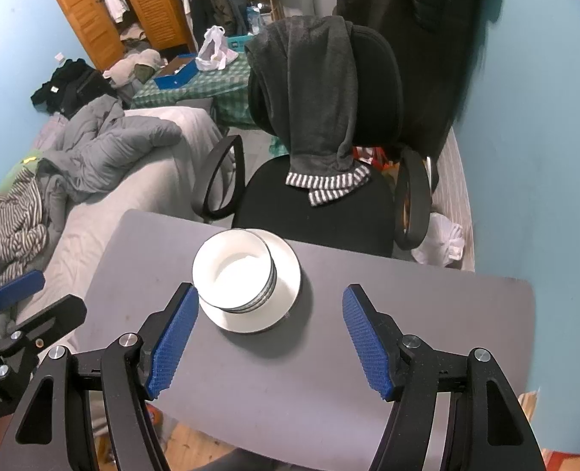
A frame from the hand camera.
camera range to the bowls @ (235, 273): 33 cm
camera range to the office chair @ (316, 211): 76 cm
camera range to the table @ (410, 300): 40 cm
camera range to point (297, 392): 36 cm
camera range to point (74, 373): 6 cm
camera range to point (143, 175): 94 cm
